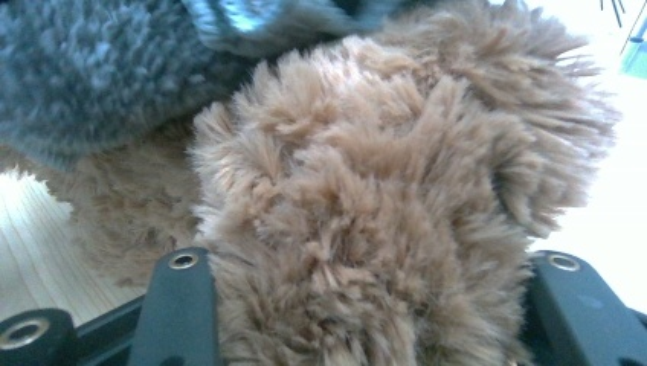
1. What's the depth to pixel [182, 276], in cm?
7
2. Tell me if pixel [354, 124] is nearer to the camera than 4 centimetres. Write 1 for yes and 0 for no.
0
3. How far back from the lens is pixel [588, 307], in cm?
6
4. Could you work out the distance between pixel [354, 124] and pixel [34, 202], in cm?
24
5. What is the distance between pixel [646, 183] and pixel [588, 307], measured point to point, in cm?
23
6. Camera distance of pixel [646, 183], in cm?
22
